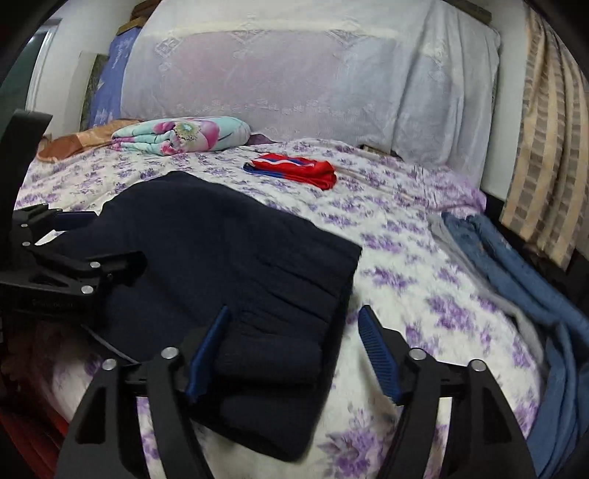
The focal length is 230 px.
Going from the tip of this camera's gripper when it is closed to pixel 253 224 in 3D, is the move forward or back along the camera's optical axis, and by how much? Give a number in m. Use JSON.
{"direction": "forward", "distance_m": 0.032}

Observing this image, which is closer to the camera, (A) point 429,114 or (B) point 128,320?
(B) point 128,320

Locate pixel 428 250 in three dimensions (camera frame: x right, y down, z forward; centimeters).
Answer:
(22.6, -0.1, 34.2)

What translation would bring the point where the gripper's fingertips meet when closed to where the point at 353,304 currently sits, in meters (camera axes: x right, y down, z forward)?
(0.049, 0.010, 0.060)

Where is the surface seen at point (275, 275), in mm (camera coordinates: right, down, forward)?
(-12, 15, 136)

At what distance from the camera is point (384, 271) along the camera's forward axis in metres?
0.251

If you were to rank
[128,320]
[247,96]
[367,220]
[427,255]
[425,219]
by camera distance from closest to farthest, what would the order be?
[128,320], [427,255], [367,220], [425,219], [247,96]

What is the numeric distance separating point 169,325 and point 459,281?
34.3cm

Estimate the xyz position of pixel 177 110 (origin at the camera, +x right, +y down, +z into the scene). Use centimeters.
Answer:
(-59.1, -70.2, 86.7)

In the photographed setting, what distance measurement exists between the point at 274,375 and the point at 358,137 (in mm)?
862

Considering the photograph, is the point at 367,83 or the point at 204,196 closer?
the point at 204,196

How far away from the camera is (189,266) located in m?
0.139

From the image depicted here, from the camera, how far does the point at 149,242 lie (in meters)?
0.146

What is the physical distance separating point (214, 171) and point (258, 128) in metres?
0.503

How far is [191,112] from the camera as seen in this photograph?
87.2 centimetres

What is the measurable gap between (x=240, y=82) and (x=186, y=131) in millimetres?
457

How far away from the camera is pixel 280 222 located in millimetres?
162

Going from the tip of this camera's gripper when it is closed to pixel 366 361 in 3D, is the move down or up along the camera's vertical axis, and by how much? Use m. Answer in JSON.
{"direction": "down", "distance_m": 0.039}

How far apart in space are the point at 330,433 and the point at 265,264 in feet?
0.353

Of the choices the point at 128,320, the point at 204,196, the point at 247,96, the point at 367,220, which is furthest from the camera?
the point at 247,96

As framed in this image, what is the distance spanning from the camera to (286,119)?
0.826 m

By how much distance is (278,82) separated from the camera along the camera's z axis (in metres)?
0.756

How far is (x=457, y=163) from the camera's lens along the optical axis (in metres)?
0.718

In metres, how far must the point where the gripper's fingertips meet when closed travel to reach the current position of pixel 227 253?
0.062

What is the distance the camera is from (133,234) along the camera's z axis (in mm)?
147

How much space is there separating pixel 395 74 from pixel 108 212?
960 millimetres

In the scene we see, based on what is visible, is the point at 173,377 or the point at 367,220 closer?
the point at 173,377
